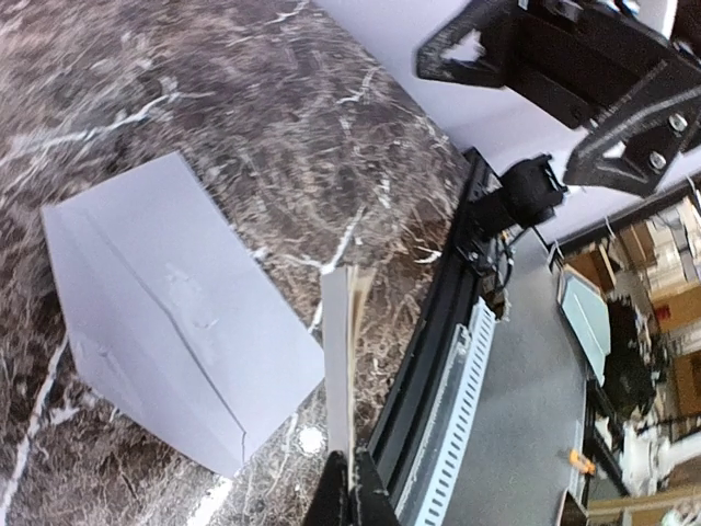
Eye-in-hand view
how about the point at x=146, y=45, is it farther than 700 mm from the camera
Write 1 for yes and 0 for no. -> 0
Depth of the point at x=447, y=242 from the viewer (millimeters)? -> 484 mm
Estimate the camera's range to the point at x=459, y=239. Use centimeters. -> 48.8 cm
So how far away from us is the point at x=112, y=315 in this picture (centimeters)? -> 20.9 cm
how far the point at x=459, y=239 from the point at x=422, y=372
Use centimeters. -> 20.4 cm
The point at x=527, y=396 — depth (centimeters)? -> 47.8 cm
